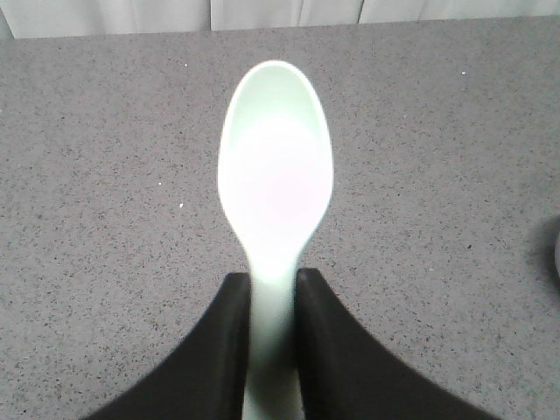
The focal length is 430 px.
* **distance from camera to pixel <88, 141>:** 505 mm
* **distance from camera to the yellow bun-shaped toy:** not in frame
